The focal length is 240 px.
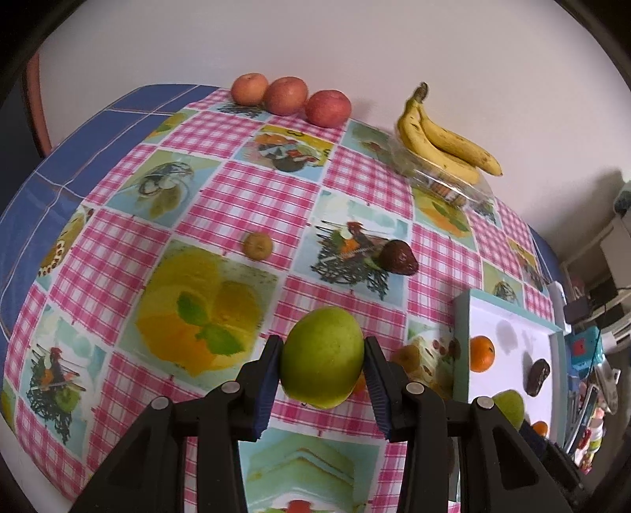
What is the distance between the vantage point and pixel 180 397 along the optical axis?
0.466ft

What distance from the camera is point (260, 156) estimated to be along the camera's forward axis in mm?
273

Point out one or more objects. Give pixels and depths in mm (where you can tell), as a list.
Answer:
- green pear-like fruit (323, 367): 91 mm
- clear plastic box (445, 185)

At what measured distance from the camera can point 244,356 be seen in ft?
0.56

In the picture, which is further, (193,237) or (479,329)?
(479,329)

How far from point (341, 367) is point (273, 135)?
32.8 centimetres

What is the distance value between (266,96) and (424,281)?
0.38 metres

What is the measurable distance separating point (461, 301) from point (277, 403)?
0.21 meters

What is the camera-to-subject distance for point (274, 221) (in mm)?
236

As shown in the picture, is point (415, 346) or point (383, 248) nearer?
point (415, 346)

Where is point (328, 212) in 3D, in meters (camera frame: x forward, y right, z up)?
(0.257, 0.010, 0.071)

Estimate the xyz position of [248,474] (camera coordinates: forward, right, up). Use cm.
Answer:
(12.7, -5.1, -14.2)

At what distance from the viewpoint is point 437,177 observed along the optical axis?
0.30m

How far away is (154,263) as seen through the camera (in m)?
0.18

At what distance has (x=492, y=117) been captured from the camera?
0.981 feet

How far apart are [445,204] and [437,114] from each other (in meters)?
0.20

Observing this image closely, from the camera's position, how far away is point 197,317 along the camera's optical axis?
175mm

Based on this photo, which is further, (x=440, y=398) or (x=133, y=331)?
(x=133, y=331)
